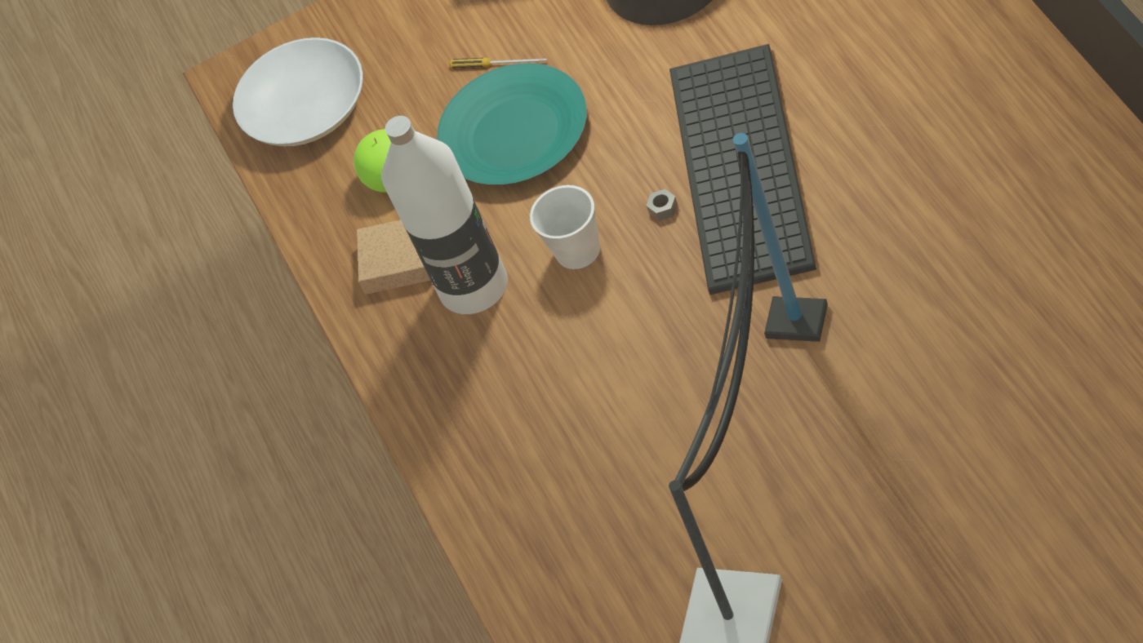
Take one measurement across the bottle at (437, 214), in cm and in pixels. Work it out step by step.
Physical span ~ 8.7 cm
Edges: (406, 229), (473, 197)
Apparent span = sqrt((473 - 406)**2 + (229 - 197)**2) = 74 px
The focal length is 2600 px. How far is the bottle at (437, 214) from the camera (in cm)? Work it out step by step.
Distance from the camera = focal length * physical span / apparent span = 2600 * 8.7 / 74 = 305.7 cm
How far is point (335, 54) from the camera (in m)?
3.435
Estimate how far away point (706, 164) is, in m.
3.185
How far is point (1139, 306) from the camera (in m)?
2.933
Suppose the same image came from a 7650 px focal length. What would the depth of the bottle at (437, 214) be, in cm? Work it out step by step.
Distance from the camera = focal length * physical span / apparent span = 7650 * 8.7 / 74 = 899.4 cm
